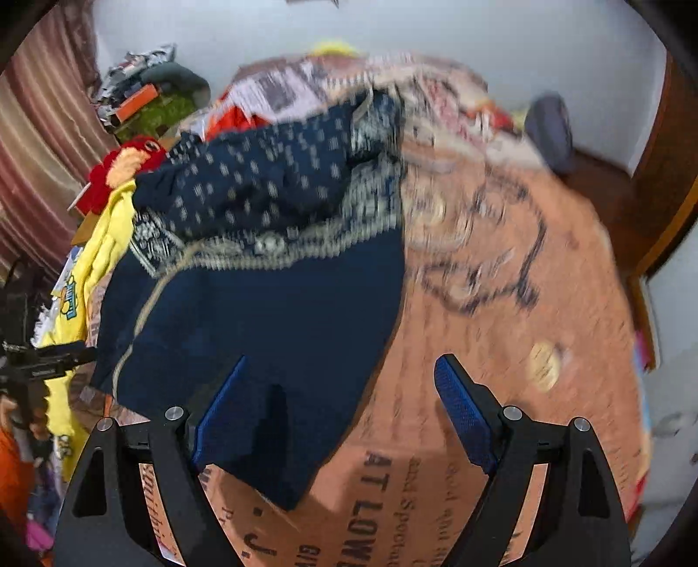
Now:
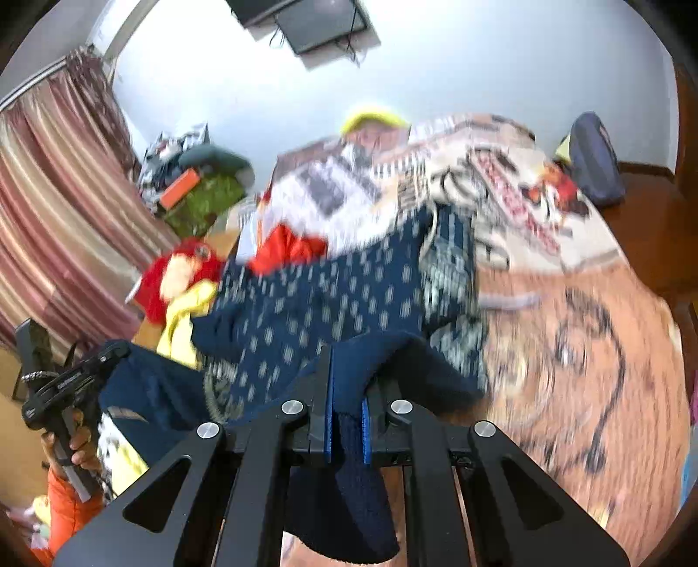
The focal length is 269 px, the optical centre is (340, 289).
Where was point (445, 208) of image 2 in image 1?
[381, 93]
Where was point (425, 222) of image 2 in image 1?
[362, 99]
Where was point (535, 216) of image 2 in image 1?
[467, 129]
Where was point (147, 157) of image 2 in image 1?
[111, 73]
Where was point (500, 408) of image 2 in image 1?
[417, 230]
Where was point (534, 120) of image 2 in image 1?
[497, 87]
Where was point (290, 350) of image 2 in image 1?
[226, 163]
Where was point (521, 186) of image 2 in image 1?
[460, 107]
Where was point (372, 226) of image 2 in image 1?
hidden
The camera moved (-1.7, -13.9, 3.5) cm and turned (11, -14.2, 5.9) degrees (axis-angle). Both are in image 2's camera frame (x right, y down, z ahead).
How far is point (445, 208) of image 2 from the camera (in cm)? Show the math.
Same point in image 1: (381, 93)
Lens distortion: too large to triangulate
Depth by eye: about 33.3 cm
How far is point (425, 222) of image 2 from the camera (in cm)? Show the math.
Same point in image 1: (362, 99)
Lens distortion: too large to triangulate
Depth by eye: about 33.1 cm
